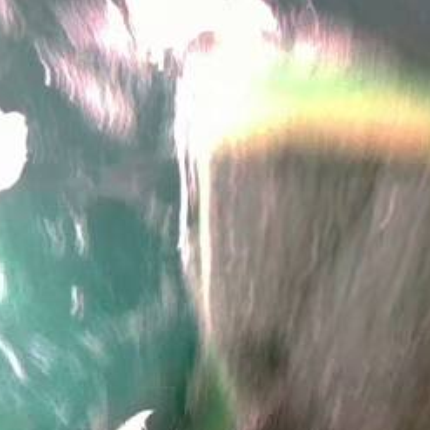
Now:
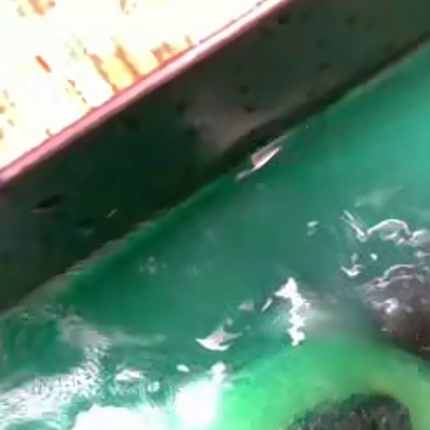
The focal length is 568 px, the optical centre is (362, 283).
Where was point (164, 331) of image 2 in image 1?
out of view
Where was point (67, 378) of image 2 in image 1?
out of view
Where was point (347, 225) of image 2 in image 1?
out of view
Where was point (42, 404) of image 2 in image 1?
out of view
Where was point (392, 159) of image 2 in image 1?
out of view
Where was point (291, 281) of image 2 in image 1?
out of view
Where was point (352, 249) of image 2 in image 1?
out of view
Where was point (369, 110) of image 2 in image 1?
out of view
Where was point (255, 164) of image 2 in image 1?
out of view
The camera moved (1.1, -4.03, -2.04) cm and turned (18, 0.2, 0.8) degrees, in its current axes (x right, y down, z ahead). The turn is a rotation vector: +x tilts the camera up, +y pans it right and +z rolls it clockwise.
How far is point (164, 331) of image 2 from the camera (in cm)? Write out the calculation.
In image 1: out of view, so can't triangulate
Estimated depth ≈ 9.0 cm
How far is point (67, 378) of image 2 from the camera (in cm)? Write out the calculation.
In image 1: out of view, so can't triangulate
Estimated depth ≈ 8.9 cm
